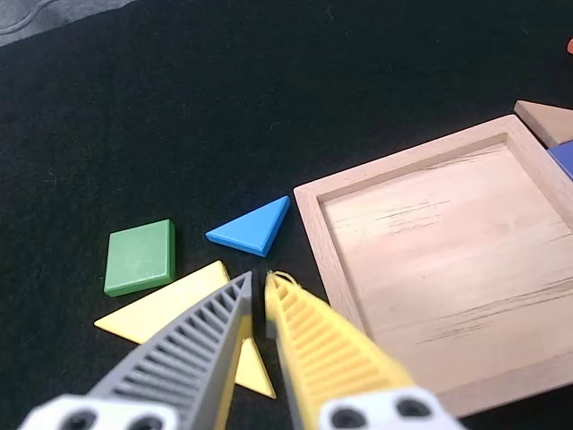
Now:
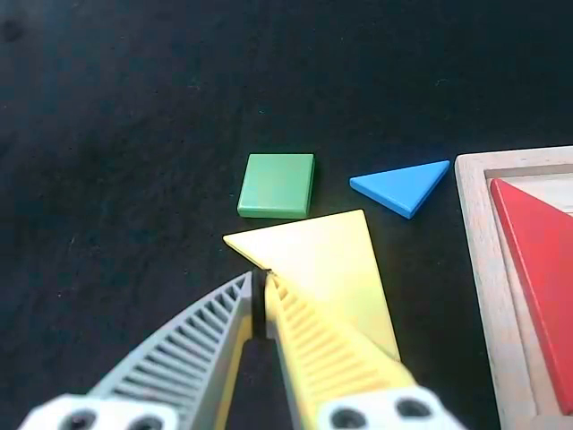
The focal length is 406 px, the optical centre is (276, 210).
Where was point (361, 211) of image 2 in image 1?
[219, 262]
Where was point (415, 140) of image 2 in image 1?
[259, 183]
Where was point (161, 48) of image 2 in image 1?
[14, 150]
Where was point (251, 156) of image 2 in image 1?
[111, 235]
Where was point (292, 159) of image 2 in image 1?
[151, 229]
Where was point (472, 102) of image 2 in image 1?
[300, 139]
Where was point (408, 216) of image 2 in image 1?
[262, 254]
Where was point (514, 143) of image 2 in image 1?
[339, 167]
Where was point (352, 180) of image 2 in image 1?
[208, 234]
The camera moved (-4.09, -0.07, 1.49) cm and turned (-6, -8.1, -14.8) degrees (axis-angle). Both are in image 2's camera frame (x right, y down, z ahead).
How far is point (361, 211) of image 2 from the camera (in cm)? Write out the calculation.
Same point in image 1: (219, 262)
Lens distortion: small
With the camera's turn undone = (219, 262) rotated by (6, 8.1, 14.8) degrees = (271, 211)
Parallax in x = 271 - 361 = -90 px
Pixels from centre = 271 - 276 = -5 px
Depth = (focal length * move right - pixels from centre * move ahead) / parallax = (406 * (-4.09) - (-5) * 1.49) / (-90) = (-1660.54 - (-7.45)) / (-90) = -1653.09 / (-90) = 18.4 cm
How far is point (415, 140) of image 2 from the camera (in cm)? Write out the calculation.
Same point in image 1: (259, 183)
Lens distortion: small
With the camera's turn undone = (259, 183) rotated by (6, 8.1, 14.8) degrees = (329, 144)
Parallax in x = 329 - 415 = -86 px
Pixels from centre = 329 - 276 = 53 px
Depth = (focal length * move right - pixels from centre * move ahead) / parallax = (406 * (-4.09) - 53 * 1.49) / (-86) = (-1660.54 - 78.97) / (-86) = -1739.51 / (-86) = 20.2 cm
